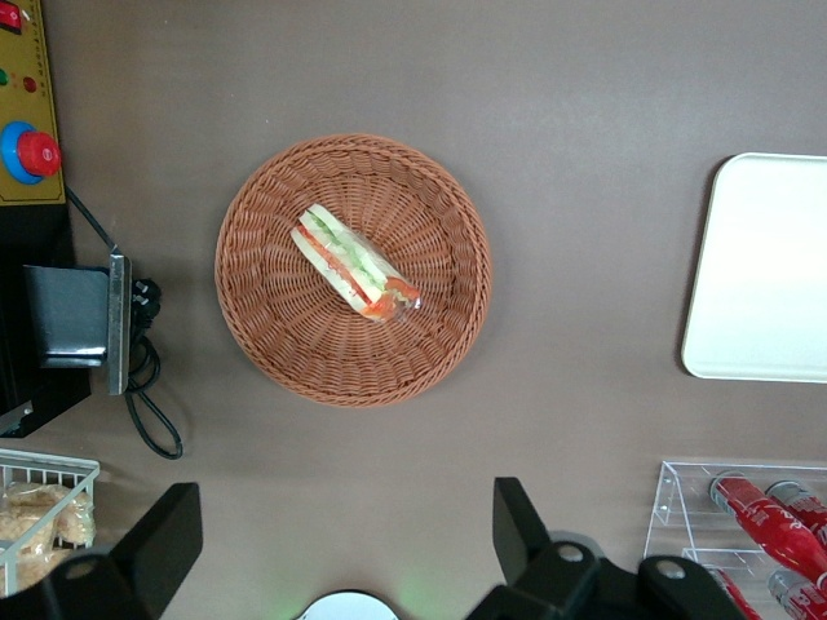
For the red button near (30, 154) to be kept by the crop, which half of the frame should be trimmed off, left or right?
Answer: Right.
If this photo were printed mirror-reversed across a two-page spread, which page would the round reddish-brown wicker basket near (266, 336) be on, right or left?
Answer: Right.
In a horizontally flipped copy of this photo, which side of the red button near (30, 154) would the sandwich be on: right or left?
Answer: Left.
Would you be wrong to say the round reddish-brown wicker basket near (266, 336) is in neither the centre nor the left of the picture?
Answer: Yes.
